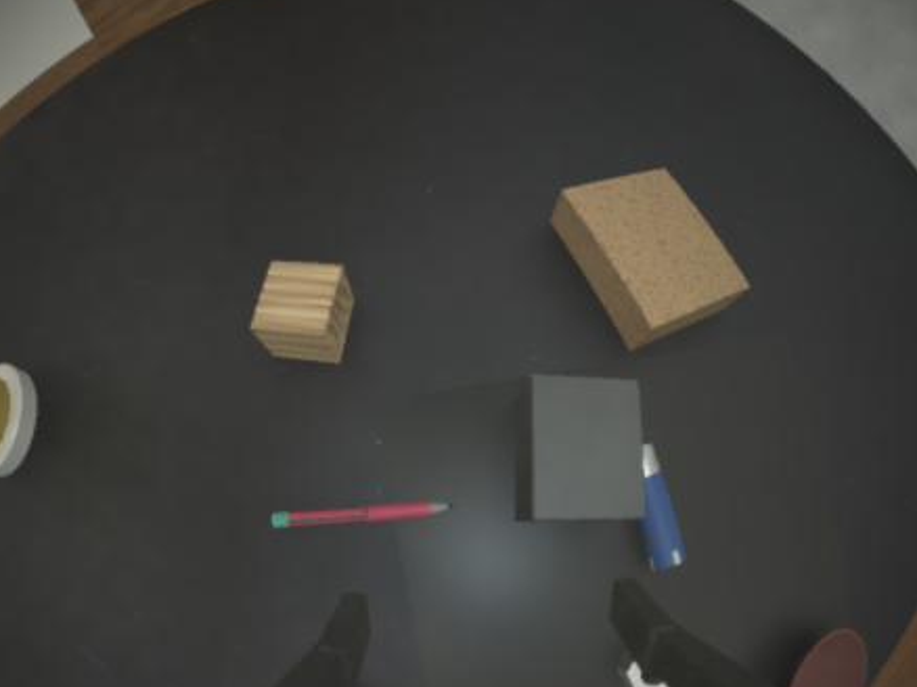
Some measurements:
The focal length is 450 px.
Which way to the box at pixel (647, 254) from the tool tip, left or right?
right

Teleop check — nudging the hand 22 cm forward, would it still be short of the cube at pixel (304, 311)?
No.

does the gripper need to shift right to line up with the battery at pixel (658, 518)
Yes.

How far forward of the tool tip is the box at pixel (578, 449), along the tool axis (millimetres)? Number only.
86

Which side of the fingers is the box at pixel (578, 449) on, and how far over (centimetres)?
right by 4.8

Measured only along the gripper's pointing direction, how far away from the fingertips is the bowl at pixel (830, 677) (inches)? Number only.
2.8

